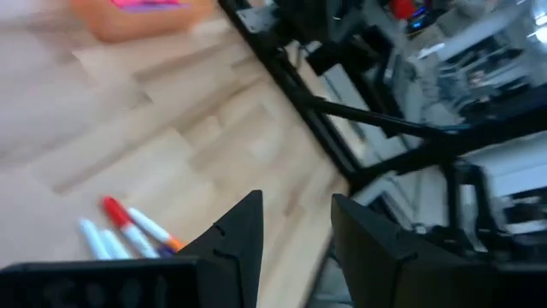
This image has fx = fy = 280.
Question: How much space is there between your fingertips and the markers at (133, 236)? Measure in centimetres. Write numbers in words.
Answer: twenty-four centimetres

